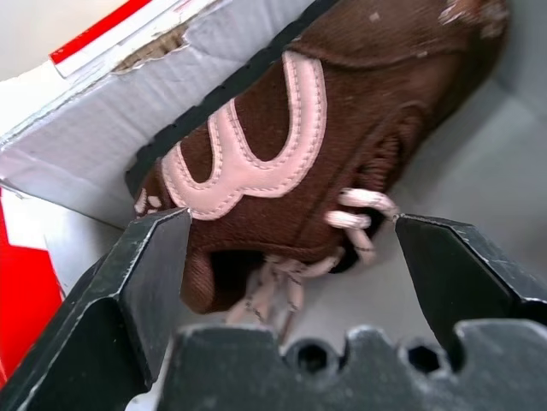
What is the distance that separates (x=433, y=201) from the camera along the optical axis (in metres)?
0.130

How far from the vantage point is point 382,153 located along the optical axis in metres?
0.119

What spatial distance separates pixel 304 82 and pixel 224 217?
0.186 feet

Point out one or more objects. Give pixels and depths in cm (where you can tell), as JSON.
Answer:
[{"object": "laces", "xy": [355, 224]}, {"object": "brown shoe", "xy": [282, 154], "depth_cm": 12.0}]

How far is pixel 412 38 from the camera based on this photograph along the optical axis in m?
0.112

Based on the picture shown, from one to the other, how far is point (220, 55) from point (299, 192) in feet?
0.198

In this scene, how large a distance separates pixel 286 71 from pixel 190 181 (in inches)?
2.15

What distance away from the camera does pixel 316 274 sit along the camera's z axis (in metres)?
0.126

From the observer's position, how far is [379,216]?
0.410 feet

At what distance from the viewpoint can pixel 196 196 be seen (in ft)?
0.425

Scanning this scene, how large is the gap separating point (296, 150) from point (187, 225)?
0.045 m

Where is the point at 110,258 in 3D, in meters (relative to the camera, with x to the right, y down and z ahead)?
(-0.031, 0.010, 0.067)

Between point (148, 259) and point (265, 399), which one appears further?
point (148, 259)

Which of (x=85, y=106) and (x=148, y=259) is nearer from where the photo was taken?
(x=148, y=259)

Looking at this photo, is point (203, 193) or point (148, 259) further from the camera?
point (203, 193)

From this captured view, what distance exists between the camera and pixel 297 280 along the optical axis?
134 mm

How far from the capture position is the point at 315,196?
0.388ft

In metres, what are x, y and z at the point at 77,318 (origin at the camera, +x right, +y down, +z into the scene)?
(-0.031, 0.018, 0.054)
